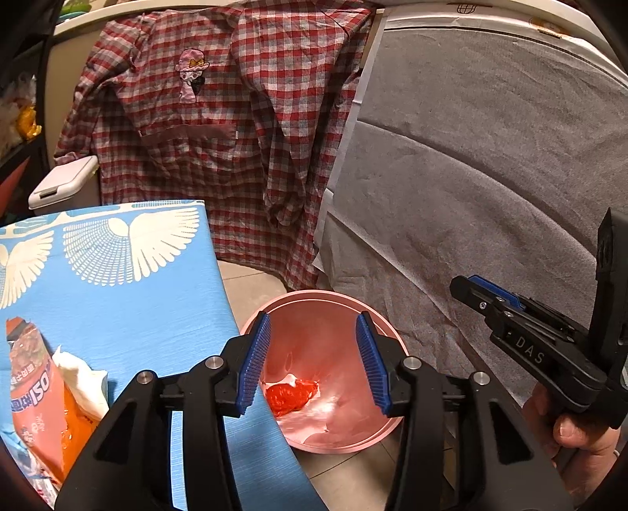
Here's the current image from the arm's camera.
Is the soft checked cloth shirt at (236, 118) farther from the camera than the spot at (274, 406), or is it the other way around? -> The soft checked cloth shirt at (236, 118).
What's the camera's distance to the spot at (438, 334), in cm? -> 30.3 centimetres.
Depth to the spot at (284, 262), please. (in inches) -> 27.7 inches.
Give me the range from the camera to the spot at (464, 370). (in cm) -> 26.0 centimetres.
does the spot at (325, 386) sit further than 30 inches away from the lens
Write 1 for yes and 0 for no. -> 0
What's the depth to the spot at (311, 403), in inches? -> 17.2 inches.
